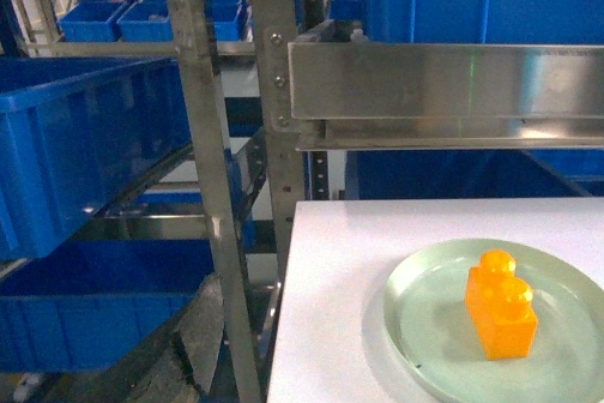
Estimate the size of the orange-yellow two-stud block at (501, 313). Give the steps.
Actual size: about 7.8 cm
Opposite edges: (493, 250), (507, 358)
Size in the image = sqrt((507 - 493)^2 + (358 - 250)^2) = 109 px
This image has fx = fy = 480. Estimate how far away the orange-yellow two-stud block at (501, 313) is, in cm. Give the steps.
Distance from the camera = focal length * actual size / size in the image = 480 * 7.8 / 109 = 34.3 cm
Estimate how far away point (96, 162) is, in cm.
59.5
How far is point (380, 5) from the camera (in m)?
0.433
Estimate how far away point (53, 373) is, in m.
0.948
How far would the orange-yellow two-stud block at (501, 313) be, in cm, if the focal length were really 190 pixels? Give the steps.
Distance from the camera = focal length * actual size / size in the image = 190 * 7.8 / 109 = 13.6 cm
